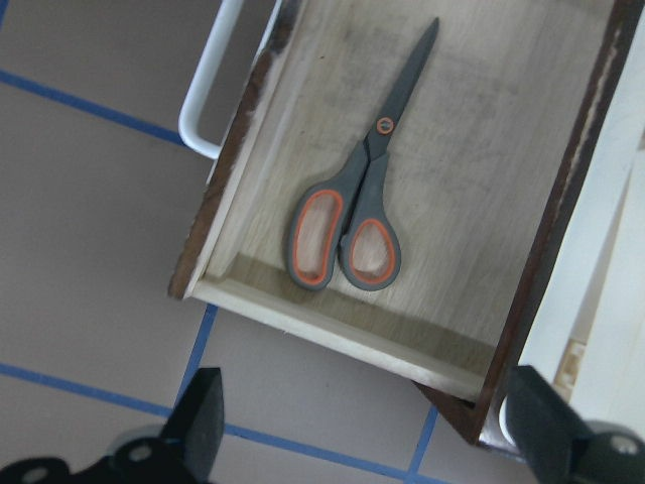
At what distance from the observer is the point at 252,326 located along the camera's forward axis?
430mm

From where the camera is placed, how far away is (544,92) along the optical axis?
31.1cm

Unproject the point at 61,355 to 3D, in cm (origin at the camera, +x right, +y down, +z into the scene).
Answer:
(-23.3, 10.1, 40.8)

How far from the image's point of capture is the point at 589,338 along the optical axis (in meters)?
0.241

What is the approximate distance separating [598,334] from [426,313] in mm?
104

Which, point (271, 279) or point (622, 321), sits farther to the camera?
point (271, 279)

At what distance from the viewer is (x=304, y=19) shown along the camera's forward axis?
0.263m

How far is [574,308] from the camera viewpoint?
0.237 meters

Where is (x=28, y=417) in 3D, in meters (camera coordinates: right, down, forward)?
(-0.262, 0.156, 0.407)

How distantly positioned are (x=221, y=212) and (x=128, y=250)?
200 mm

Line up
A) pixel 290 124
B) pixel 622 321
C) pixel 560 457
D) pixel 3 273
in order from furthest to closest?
pixel 3 273 > pixel 290 124 > pixel 622 321 > pixel 560 457

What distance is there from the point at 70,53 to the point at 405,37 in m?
0.289

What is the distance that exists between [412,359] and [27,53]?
1.313ft

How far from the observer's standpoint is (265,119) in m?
0.257

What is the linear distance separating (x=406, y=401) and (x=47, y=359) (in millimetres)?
329

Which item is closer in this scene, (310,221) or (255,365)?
(310,221)

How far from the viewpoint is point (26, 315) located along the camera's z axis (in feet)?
1.322

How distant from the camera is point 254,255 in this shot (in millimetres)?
308

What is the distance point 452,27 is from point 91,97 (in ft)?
0.992

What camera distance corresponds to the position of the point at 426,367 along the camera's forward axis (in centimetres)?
29.4

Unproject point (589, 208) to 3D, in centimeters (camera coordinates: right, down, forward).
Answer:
(13.1, -1.6, 23.3)

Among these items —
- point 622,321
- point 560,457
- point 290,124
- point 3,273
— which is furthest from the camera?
point 3,273

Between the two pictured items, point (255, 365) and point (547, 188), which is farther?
point (255, 365)
